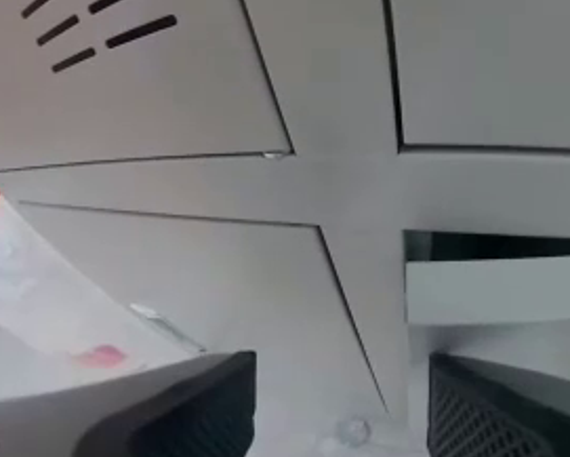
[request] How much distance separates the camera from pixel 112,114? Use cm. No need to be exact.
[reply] In this image, the depth of pixel 112,114 is roughly 10 cm.
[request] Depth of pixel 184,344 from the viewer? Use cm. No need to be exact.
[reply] Pixel 184,344 lies at roughly 41 cm from the camera.
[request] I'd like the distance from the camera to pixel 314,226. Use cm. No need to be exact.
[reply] From the look of it, pixel 314,226 is 11 cm from the camera.
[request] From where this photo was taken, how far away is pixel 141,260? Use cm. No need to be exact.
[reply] Pixel 141,260 is at a depth of 21 cm.
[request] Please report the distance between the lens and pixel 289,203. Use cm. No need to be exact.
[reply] Along the camera's viewing axis, pixel 289,203 is 11 cm out.
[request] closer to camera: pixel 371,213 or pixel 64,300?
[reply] Comparing how far pixel 371,213 and pixel 64,300 are from the camera, the nearer is pixel 371,213.
